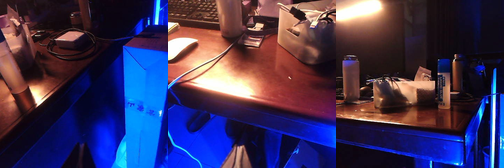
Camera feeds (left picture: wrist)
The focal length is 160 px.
the tall box near (150, 101) sideways correction (mm):
right: 149
the tall box near (150, 101) ahead of fingertips along the gripper's axis (mm):
283
